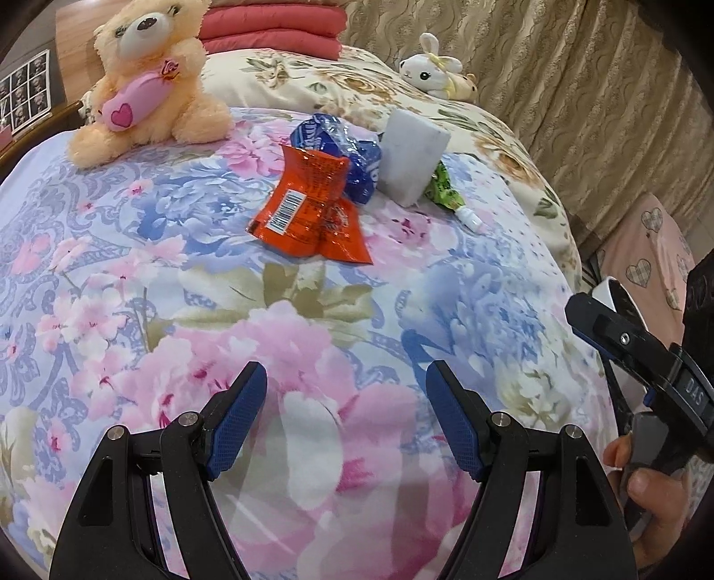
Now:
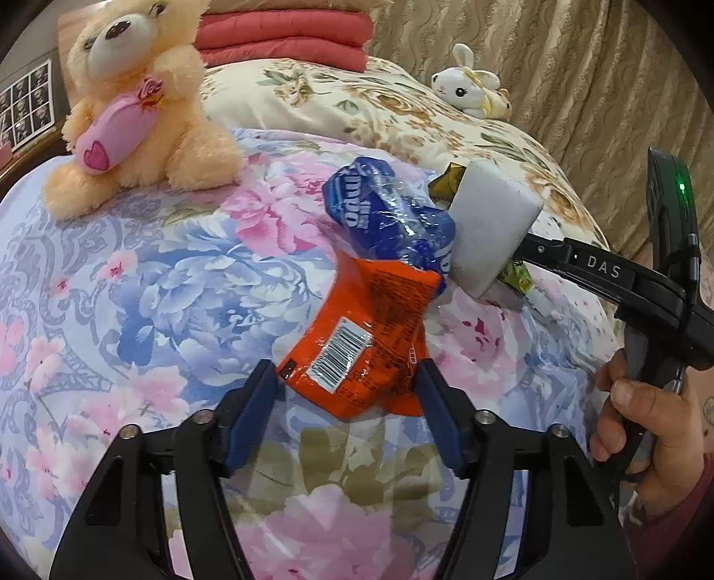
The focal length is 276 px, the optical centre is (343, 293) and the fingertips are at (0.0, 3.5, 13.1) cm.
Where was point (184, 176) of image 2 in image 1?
[188, 131]
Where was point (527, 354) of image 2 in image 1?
[452, 248]
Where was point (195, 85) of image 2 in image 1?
[199, 67]
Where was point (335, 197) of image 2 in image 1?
[298, 139]
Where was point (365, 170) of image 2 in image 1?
[319, 120]
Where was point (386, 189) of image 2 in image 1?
[333, 129]
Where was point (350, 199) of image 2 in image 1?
[308, 139]
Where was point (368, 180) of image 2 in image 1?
[321, 125]
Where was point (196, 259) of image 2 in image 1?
[198, 180]
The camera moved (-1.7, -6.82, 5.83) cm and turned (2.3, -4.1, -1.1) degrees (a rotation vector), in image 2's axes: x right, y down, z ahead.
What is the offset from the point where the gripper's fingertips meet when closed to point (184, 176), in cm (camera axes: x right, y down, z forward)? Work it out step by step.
In image 1: (188, 131)
Lens distortion: too large to triangulate
Depth by eye ≈ 17.0 cm
Right of the camera ≈ -12.1 cm
Down from the camera ≈ -8.9 cm
From the fingertips = (right, down, depth) - fingertips = (-12.1, -8.9, 17.0) - (0.0, 3.5, 13.1) = (-12.1, -12.4, 3.9) cm
Between the fingers? no
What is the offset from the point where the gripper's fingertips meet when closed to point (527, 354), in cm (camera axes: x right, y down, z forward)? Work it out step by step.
In image 1: (452, 248)
Lens distortion: too large to triangulate
Depth by eye ≈ 15.2 cm
Right of the camera ≈ 12.3 cm
Down from the camera ≈ 4.1 cm
From the fingertips = (right, down, depth) - fingertips = (12.3, 4.1, 15.2) - (0.0, 3.5, 13.1) = (12.3, 0.6, 2.1) cm
Between the fingers? no
